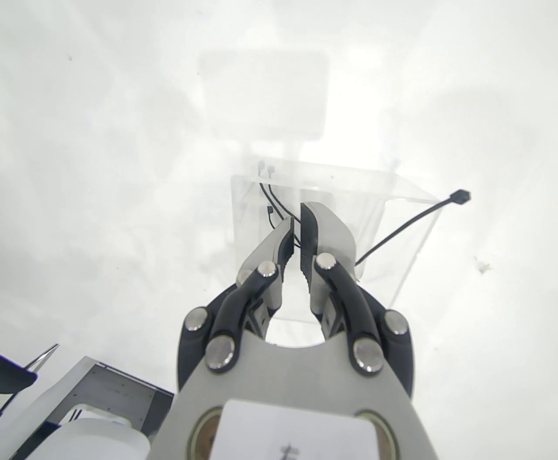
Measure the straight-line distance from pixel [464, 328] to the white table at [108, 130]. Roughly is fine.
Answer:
32cm
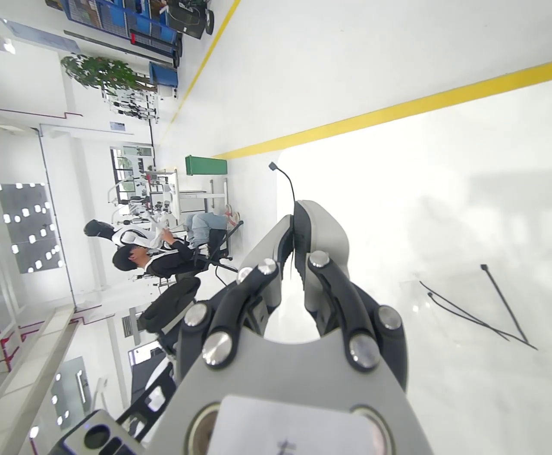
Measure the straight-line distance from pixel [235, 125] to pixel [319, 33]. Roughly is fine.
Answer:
134cm
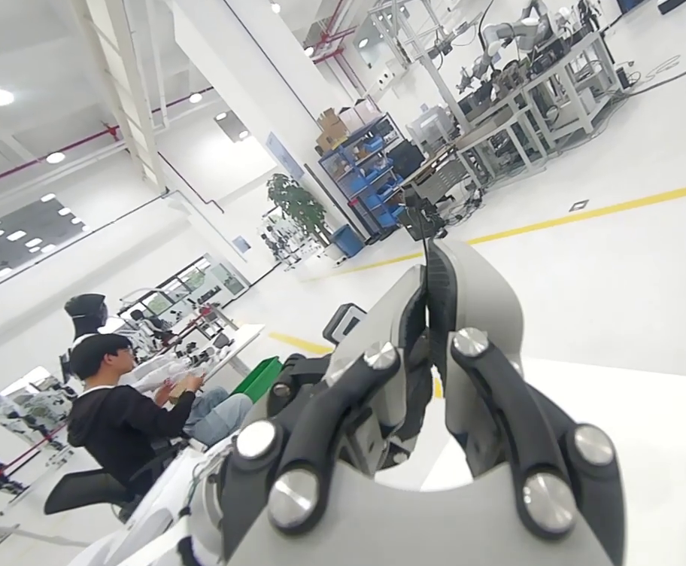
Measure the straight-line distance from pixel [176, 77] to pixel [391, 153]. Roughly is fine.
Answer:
465cm
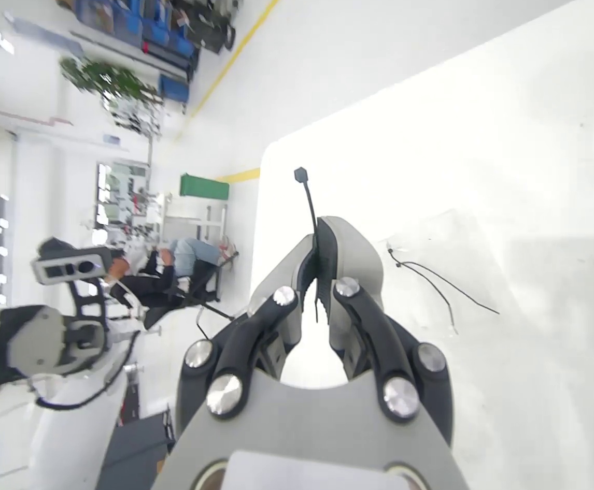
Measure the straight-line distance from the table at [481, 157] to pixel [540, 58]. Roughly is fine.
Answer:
7cm
